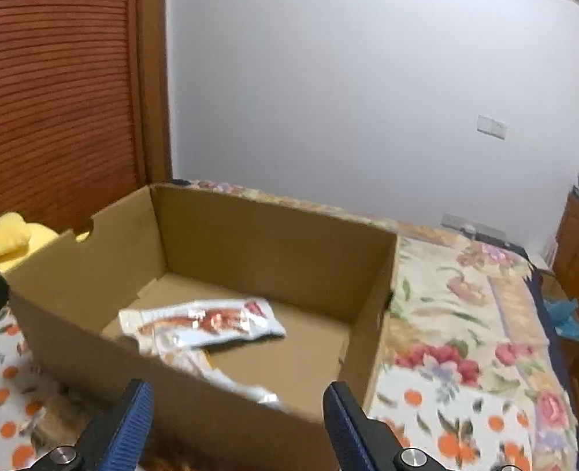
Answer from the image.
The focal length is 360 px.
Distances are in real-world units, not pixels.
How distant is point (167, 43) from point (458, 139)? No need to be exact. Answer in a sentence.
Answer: The vector from point (458, 139) to point (167, 43) has a length of 1.8 meters.
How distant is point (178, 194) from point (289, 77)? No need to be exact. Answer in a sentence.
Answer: The vector from point (289, 77) to point (178, 194) has a length of 1.7 meters.
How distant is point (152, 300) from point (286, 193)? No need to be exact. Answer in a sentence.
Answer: The vector from point (286, 193) to point (152, 300) has a length of 1.8 meters.
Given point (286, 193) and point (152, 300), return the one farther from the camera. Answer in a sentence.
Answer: Between point (152, 300) and point (286, 193), the one that lies farther from the camera is point (286, 193).
